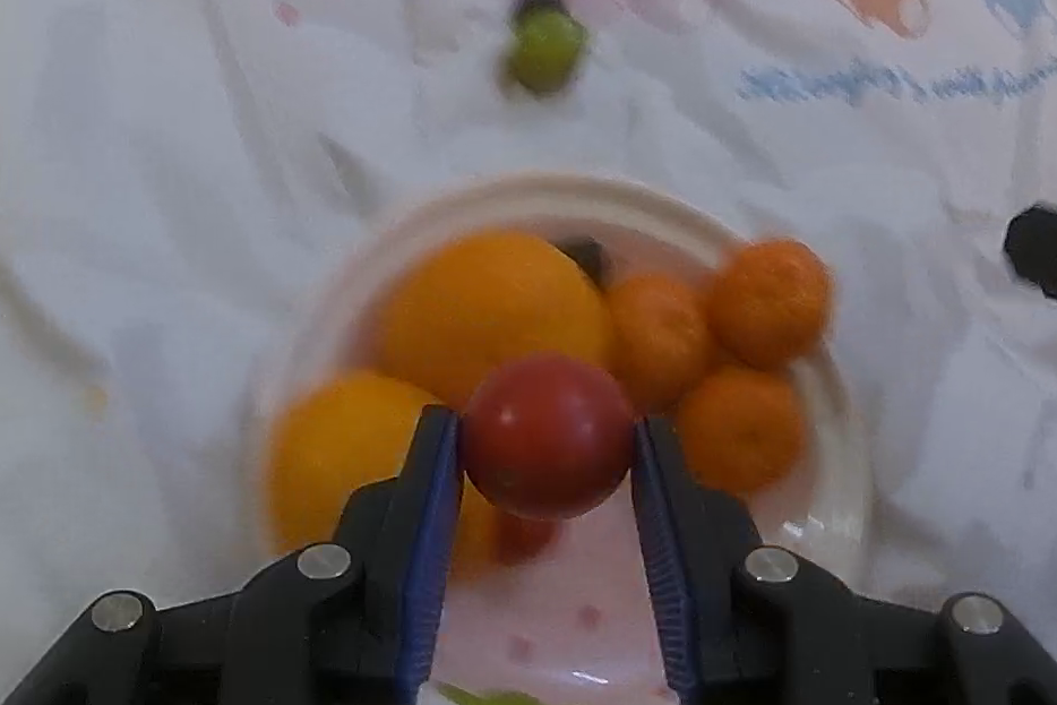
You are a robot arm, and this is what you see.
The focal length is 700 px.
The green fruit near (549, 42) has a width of three centimetres.
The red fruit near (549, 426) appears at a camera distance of eleven centimetres.
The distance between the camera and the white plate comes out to nineteen centimetres.
